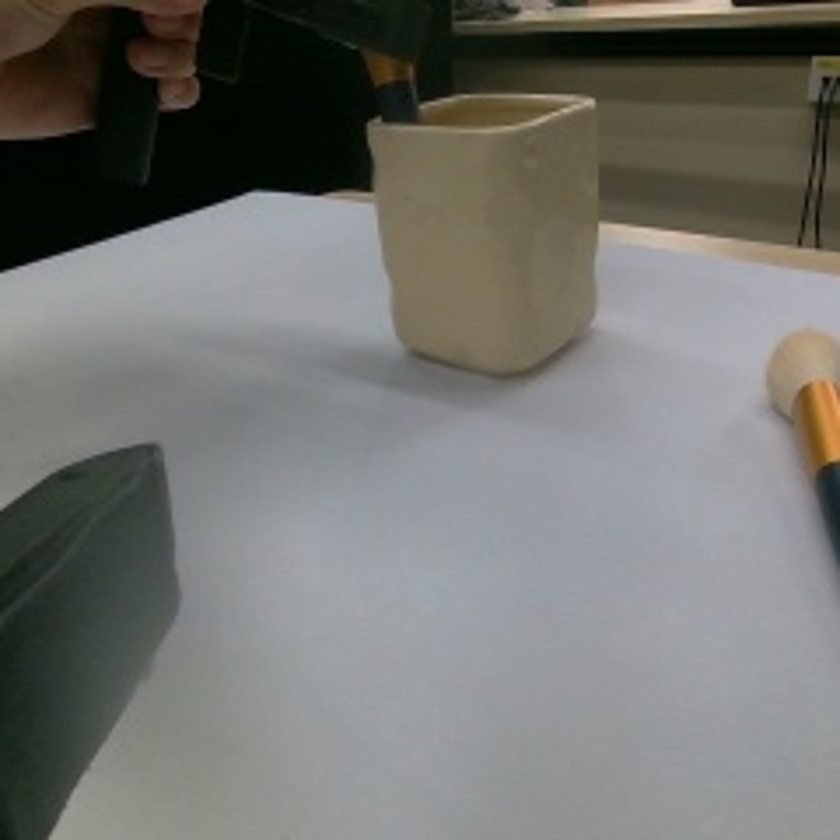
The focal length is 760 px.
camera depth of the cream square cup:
292 mm.
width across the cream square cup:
97 mm.
